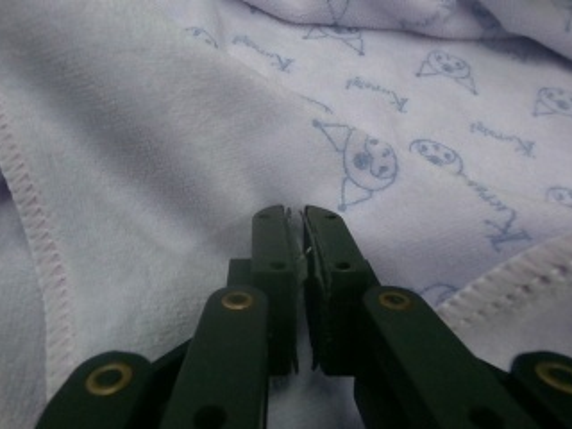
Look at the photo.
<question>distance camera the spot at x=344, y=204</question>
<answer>0.12 m</answer>
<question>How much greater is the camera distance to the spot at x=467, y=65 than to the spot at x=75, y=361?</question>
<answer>0.10 m</answer>
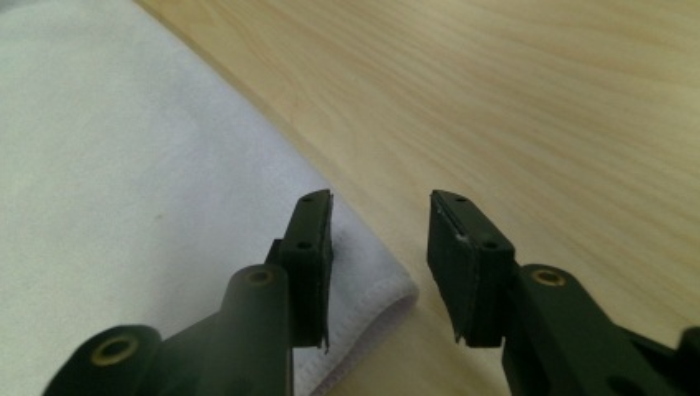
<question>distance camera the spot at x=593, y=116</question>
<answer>0.15 m</answer>
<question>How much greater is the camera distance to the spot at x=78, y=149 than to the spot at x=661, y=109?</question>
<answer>0.05 m</answer>
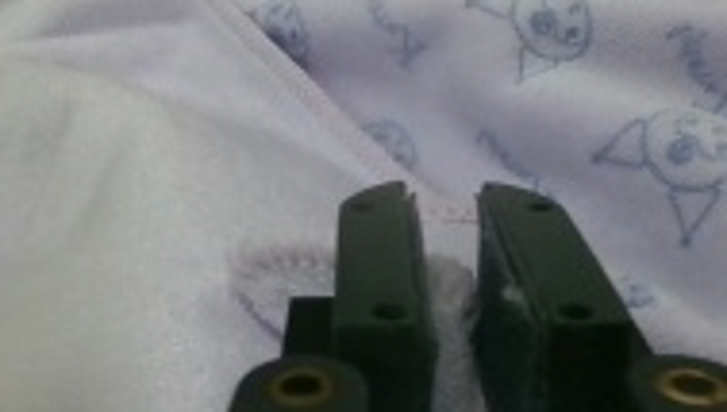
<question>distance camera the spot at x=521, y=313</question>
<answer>0.08 m</answer>
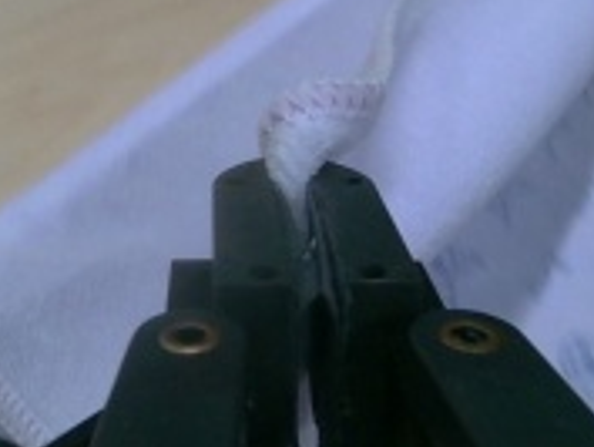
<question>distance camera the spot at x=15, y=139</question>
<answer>0.26 m</answer>
